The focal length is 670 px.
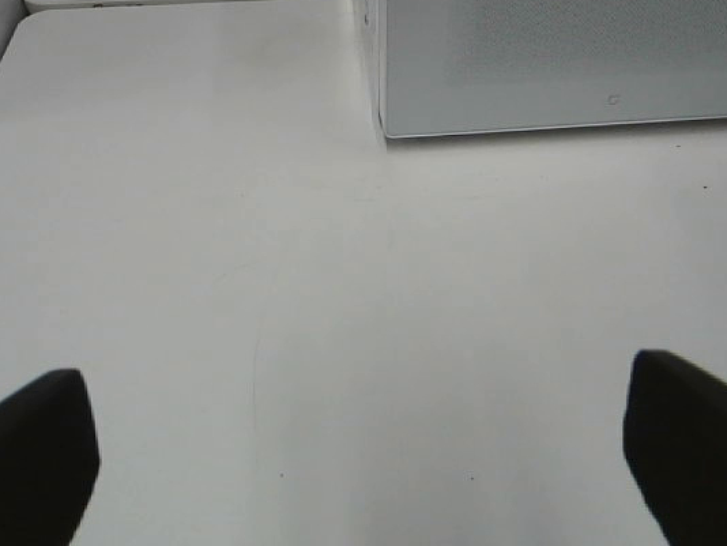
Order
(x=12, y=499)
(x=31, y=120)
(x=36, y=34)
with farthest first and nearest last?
1. (x=36, y=34)
2. (x=31, y=120)
3. (x=12, y=499)

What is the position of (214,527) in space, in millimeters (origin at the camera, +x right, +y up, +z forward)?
(-77, -132, 355)

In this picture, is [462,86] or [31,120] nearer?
[462,86]

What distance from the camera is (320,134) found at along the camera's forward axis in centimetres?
55.6

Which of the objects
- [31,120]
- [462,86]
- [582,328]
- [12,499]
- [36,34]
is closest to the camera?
[12,499]

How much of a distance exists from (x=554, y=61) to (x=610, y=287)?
0.543 ft

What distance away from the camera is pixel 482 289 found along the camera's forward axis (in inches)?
17.63

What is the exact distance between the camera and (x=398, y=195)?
1.662 ft

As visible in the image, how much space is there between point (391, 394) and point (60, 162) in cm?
33.7

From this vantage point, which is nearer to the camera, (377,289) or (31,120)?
(377,289)

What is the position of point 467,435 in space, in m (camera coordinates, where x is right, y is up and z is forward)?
(0.059, -0.091, 0.383)

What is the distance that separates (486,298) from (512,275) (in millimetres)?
27

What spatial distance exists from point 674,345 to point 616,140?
0.192 meters

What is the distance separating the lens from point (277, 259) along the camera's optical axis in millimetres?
470

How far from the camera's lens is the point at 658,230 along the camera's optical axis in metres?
0.475

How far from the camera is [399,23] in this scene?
0.447m

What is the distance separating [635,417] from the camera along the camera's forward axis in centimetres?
12.1

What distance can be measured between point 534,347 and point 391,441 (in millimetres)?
108

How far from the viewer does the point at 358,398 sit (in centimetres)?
40.0

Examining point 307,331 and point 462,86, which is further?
point 462,86

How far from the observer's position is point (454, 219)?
488 mm

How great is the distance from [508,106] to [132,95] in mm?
329

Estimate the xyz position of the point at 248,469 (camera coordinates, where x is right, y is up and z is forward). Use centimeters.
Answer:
(-6.3, -10.8, 37.4)
